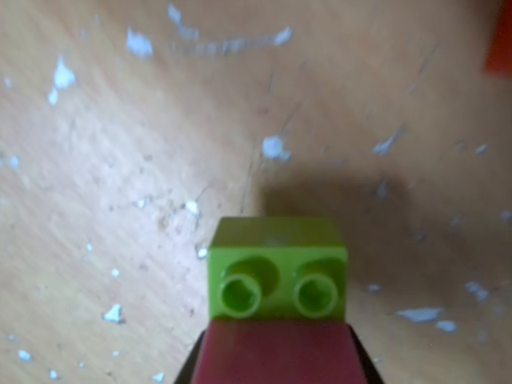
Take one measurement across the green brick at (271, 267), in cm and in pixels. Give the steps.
Actual span ~ 3.2 cm
Edges: (208, 267), (346, 269)
Span in the image = sqrt((346 - 208)**2 + (269 - 267)**2) = 138 px
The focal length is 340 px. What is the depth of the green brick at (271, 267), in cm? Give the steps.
Distance from the camera = focal length * actual span / span in the image = 340 * 3.2 / 138 = 7.9 cm
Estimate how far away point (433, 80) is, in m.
0.100
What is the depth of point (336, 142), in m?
0.104
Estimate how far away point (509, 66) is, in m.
0.090
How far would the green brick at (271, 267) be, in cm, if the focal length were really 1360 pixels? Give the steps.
Distance from the camera = focal length * actual span / span in the image = 1360 * 3.2 / 138 = 31.5 cm
